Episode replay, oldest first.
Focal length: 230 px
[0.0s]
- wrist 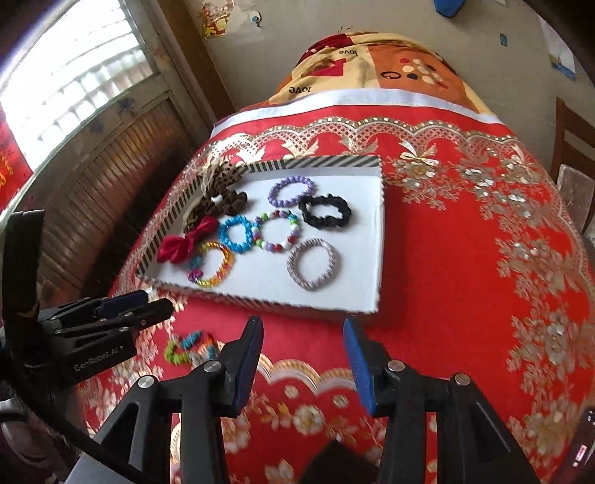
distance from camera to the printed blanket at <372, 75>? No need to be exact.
Depth: 15 inches.
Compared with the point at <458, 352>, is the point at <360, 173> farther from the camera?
Yep
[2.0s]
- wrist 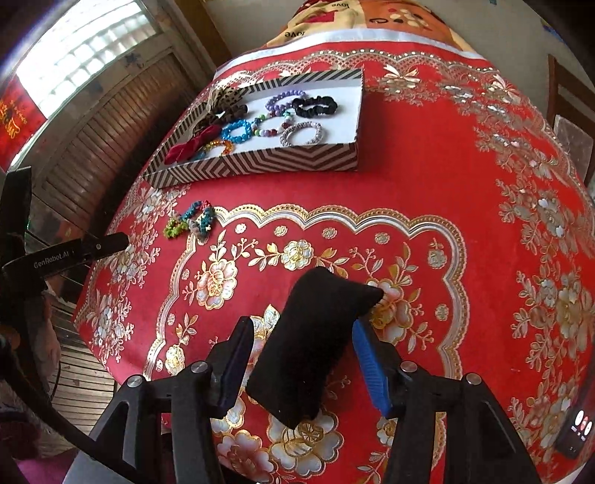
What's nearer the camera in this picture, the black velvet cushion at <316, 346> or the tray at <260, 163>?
Closer: the black velvet cushion
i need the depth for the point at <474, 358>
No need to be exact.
It's 5 inches away.
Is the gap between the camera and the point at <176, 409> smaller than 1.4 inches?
Nope
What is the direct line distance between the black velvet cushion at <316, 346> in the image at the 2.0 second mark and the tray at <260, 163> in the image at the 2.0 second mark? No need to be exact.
It comes to 7 inches.
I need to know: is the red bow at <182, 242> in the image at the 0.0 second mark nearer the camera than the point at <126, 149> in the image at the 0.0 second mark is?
Yep
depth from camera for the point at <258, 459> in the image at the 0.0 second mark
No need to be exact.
Close to 6 inches.
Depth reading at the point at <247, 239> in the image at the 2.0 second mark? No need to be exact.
The depth is 8 inches.
